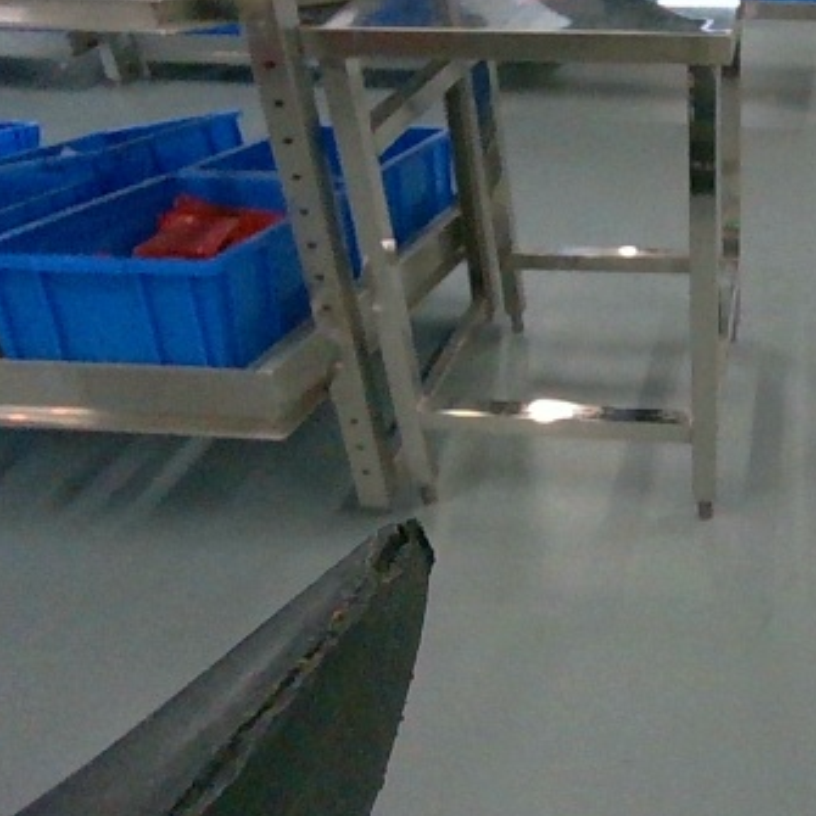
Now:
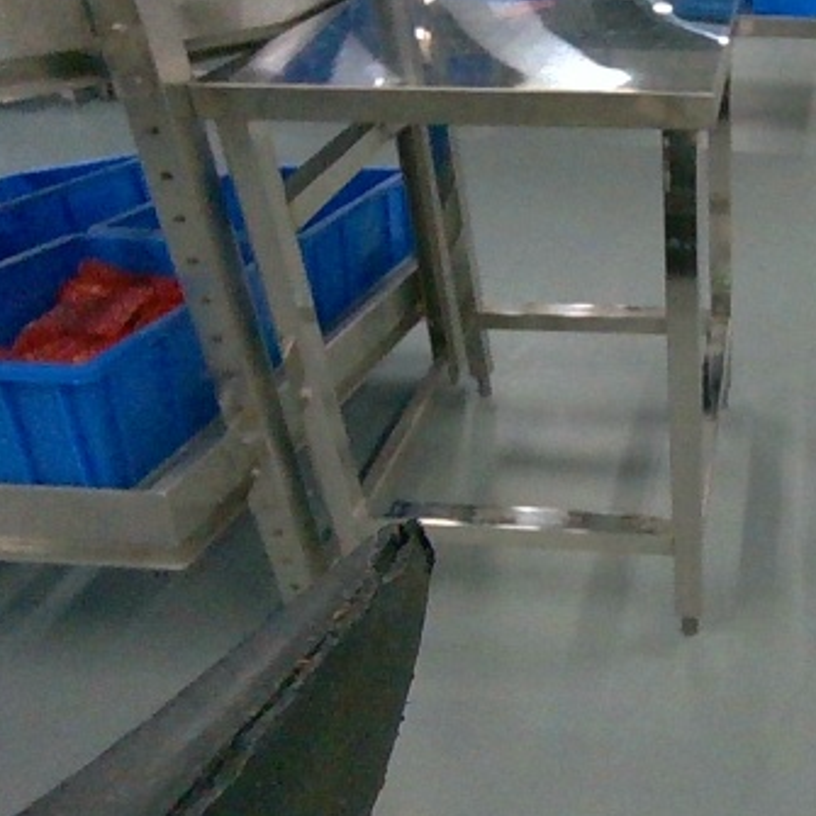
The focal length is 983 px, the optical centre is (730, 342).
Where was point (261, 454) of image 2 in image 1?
[343, 351]
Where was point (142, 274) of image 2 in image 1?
[227, 207]
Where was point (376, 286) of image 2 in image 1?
[422, 229]
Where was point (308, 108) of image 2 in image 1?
[394, 47]
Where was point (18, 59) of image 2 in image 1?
[175, 1]
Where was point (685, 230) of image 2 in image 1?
[707, 155]
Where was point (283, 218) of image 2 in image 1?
[369, 143]
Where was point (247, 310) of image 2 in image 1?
[335, 223]
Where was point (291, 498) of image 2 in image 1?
[365, 391]
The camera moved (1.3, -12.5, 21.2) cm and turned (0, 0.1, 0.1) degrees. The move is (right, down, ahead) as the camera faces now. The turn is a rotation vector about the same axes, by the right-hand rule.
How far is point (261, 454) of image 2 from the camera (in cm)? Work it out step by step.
Match in image 1: (343, 351)
Lens distortion: small
With the camera's turn undone = (343, 351) rotated by (0, -0.1, -0.1) degrees = (341, 352)
Parallax in y = 352 − 454 = -102 px
Pixels from centre = 352 − 342 = 10 px
Depth = (focal length × move down − pixels from centre × move ahead) / parallax = (983 × (-12.5) − 10 × 21.2) / (-102) = (-12287.5 − 212) / (-102) = -12499.5 / (-102) = 122.5 cm
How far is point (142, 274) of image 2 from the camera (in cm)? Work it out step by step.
Match in image 1: (227, 207)
Lens distortion: small
With the camera's turn undone = (227, 207) rotated by (0, -0.1, -0.1) degrees = (225, 208)
Parallax in x = 225 − 142 = 83 px
Pixels from centre = 225 − 730 = -505 px
Depth = (focal length × move right − pixels from centre × move ahead) / parallax = (983 × 1.3 − (-505) × 21.2) / 83 = (1277.9 − (-10706)) / 83 = 11983.9 / 83 = 144.4 cm
